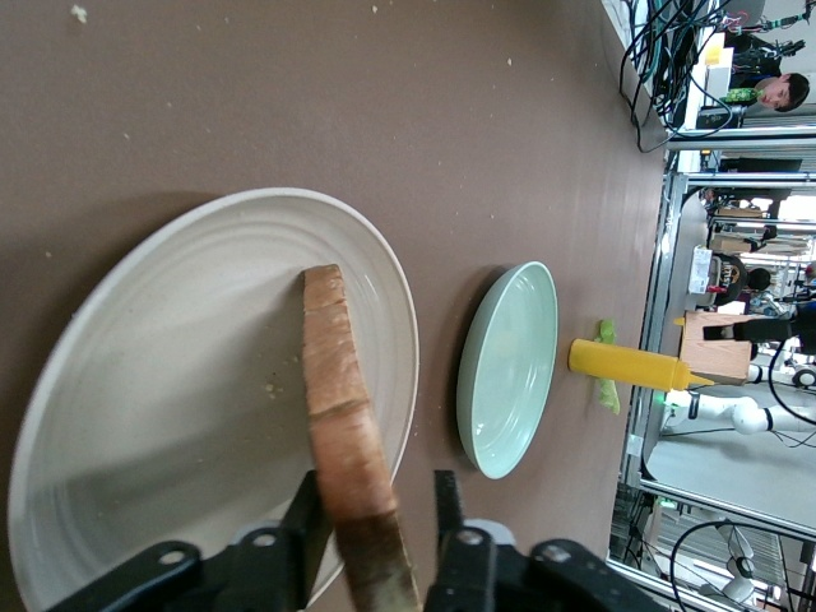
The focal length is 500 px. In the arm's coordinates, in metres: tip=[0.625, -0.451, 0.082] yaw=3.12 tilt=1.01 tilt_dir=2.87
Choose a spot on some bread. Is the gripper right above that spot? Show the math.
Bread: at (351, 446)
Spot straight below the gripper: (220, 428)
Gap right in the image ≈ -0.011 m (measured in the arm's xy plane; from this camera angle, the point appears right of the landing spot)
Gap up in the image ≈ 0.025 m (measured in the arm's xy plane; from this camera angle, the point appears below the landing spot)
Image right, in the arm's axes = (cos(yaw), sin(yaw)) = (cos(3.12), sin(3.12)) = (-1.000, 0.022)
Image up, in the arm's axes = (-sin(yaw), cos(yaw)) = (-0.022, -1.000)
Move = gap right × image right + gap up × image up = -0.011 × (-1.000, 0.022) + 0.025 × (-0.022, -1.000) = (0.010, -0.025) m
Goal = tip + move = (0.625, -0.451) + (0.010, -0.025) = (0.635, -0.476) m
Distance to move = √(0.010² + (-0.025)²) = 0.027 m
Lined up (within 0.02 m)? 0.027 ≥ 0.02, so no
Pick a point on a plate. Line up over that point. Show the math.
Plate: at (166, 383)
Spot straight below the gripper: (220, 428)
Gap right in the image ≈ -0.020 m
Gap up in the image ≈ 0.030 m
Image right, in the arm's axes = (cos(yaw), sin(yaw)) = (cos(3.12), sin(3.12)) = (-1.000, 0.022)
Image up, in the arm's axes = (-sin(yaw), cos(yaw)) = (-0.022, -1.000)
Move = gap right × image right + gap up × image up = -0.020 × (-1.000, 0.022) + 0.030 × (-0.022, -1.000) = (0.019, -0.030) m
Goal = tip + move = (0.625, -0.451) + (0.019, -0.030) = (0.644, -0.481) m
Distance to move = √(0.019² + (-0.030)²) = 0.036 m
Lined up already (within 0.02 m)? 0.036 ≥ 0.02, so no
